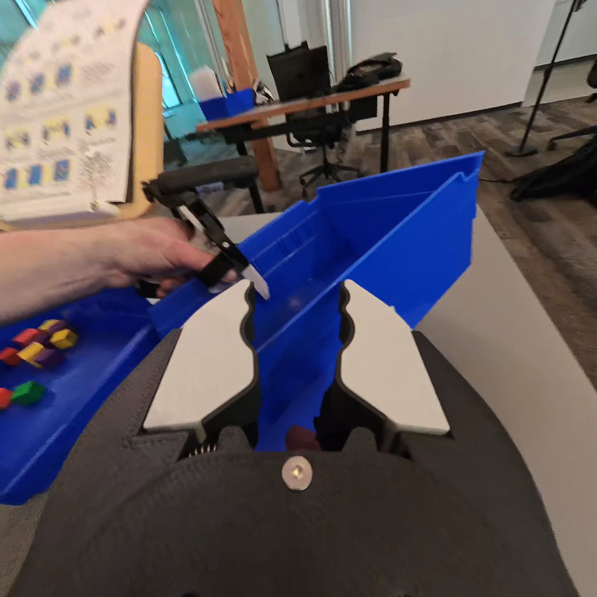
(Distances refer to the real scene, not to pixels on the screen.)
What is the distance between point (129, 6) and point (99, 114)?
164mm

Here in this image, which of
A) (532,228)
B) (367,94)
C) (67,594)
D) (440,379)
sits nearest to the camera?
(67,594)

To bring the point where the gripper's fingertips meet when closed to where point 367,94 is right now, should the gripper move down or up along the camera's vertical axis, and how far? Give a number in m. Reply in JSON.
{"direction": "up", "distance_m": 1.009}

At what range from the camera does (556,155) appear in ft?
7.08

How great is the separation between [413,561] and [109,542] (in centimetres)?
4.9

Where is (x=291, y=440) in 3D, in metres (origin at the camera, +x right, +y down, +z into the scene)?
(-0.004, 0.087, 0.153)

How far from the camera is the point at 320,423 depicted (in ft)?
0.51

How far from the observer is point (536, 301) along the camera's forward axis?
0.982ft

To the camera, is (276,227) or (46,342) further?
(46,342)

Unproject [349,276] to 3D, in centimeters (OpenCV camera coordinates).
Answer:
(3.0, -1.3, 14.9)

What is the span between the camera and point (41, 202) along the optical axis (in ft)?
1.22

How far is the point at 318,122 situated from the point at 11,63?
52.65 inches

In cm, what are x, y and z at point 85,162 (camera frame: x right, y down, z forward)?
(-30.0, -19.1, 35.2)

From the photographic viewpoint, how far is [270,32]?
2.98 metres

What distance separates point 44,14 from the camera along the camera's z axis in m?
0.45

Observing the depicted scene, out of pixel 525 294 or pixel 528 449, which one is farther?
pixel 525 294

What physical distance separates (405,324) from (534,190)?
7.703ft

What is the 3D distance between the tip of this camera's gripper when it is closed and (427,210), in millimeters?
109

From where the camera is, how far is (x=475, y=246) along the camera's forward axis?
395 millimetres

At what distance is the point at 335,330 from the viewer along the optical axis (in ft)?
0.53

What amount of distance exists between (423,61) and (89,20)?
4323 mm

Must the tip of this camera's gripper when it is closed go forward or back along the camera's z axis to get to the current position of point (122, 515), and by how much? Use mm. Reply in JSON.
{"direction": "back", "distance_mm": 101}

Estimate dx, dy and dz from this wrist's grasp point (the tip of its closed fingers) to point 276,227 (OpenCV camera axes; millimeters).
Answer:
(-28, -84, 182)

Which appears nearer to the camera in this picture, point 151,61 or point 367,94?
point 151,61

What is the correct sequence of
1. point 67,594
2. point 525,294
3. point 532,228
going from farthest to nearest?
point 532,228
point 525,294
point 67,594

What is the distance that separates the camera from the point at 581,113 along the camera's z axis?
9.130 ft

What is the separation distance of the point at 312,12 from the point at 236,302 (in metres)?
4.63
